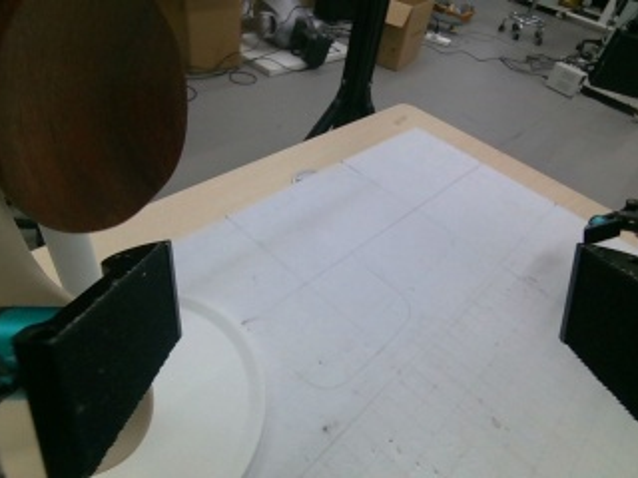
Along the camera's viewing axis, the point at (585, 54) is 3.19 m out.
Along the camera's viewing axis, the brown spoon at (76, 110) is 0.14 m out.
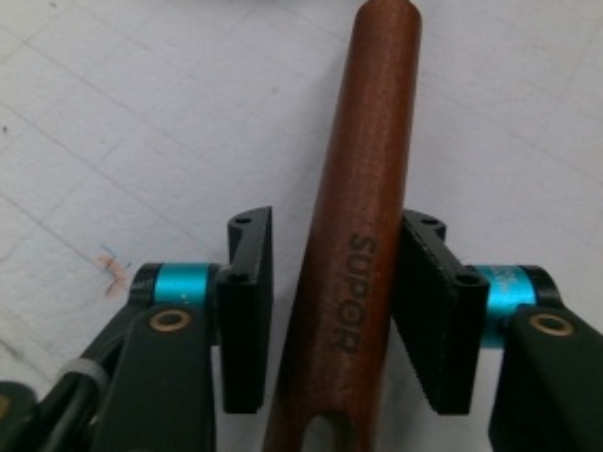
Along the camera's viewing axis, the red-brown wooden handle at (357, 183) is 0.08 m out.
Along the camera's viewing axis, the point at (429, 298) is 0.08 m out.
